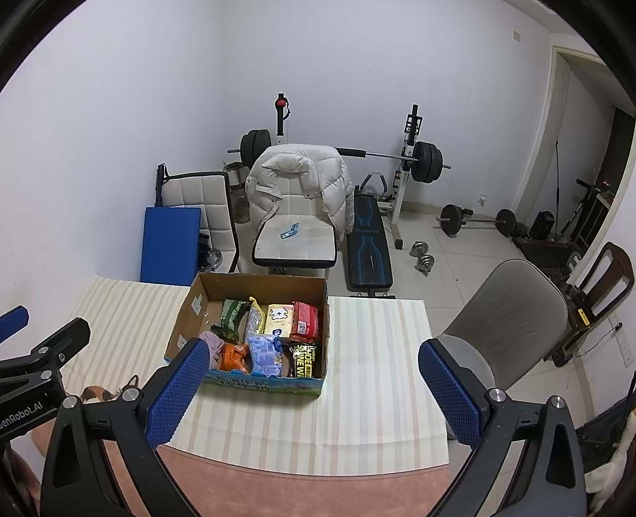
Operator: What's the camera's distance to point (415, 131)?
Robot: 1.669 meters.
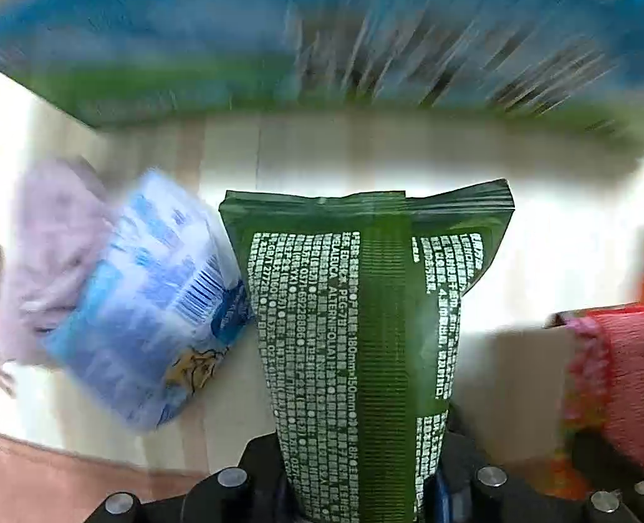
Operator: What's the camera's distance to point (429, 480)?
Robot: 0.071 meters.
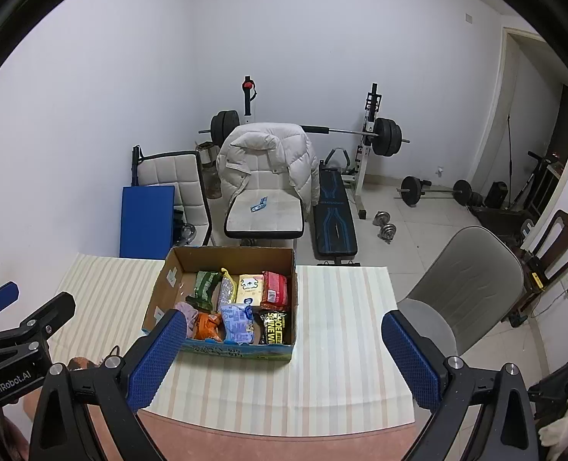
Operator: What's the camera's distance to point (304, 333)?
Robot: 0.559 meters.
